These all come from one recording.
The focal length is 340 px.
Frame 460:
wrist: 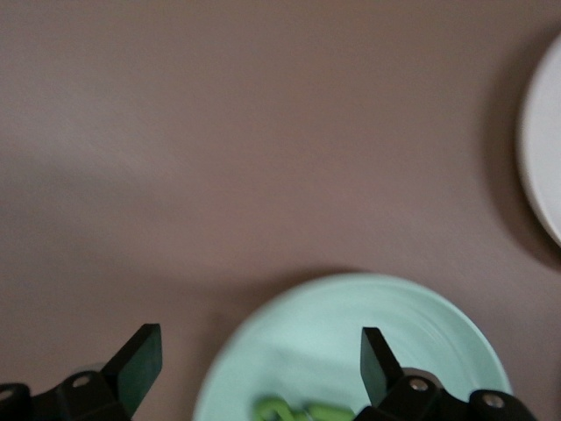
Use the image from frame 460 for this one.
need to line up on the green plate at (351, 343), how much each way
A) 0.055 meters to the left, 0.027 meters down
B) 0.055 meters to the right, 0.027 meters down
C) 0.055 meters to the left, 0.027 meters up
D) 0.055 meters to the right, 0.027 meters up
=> B)
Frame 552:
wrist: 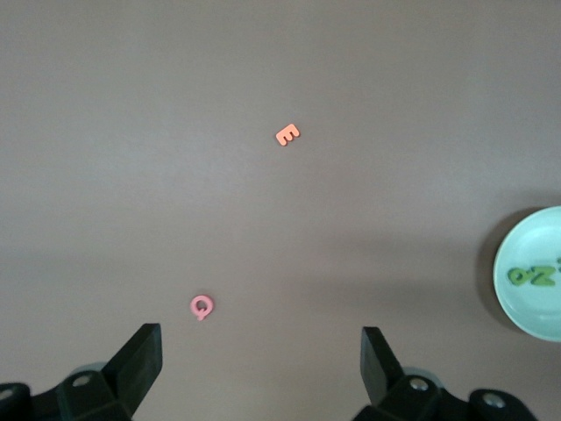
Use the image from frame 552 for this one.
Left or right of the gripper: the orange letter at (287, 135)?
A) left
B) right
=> B)
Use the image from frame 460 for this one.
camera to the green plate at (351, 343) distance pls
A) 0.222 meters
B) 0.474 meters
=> A)
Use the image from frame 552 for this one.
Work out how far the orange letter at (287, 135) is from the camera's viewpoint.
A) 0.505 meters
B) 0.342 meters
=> A)
